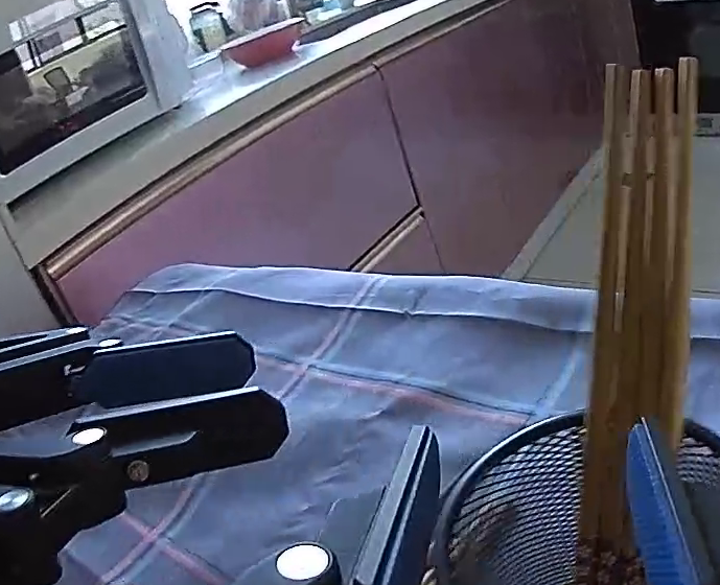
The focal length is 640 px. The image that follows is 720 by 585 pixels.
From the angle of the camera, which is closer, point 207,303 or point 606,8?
point 207,303

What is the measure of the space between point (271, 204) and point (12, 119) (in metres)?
0.443

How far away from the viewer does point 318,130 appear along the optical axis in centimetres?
106.6

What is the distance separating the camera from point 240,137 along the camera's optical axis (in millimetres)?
953

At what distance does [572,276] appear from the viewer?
1690 mm

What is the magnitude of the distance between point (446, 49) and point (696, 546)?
1402 mm

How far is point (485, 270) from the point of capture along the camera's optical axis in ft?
5.087

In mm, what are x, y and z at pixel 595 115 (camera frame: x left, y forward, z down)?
(-824, 2132, -644)

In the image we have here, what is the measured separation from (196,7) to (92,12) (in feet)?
2.259

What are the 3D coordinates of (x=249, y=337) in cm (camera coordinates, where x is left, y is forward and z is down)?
(8.4, 47.9, 3.4)

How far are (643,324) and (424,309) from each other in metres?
0.262

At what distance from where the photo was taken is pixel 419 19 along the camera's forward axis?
49.17 inches

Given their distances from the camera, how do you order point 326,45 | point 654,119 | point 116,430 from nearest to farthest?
point 116,430 → point 654,119 → point 326,45

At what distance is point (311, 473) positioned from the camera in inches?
13.32

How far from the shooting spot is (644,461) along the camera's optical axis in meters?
0.096

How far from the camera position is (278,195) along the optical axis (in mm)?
1010

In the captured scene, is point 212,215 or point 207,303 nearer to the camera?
point 207,303
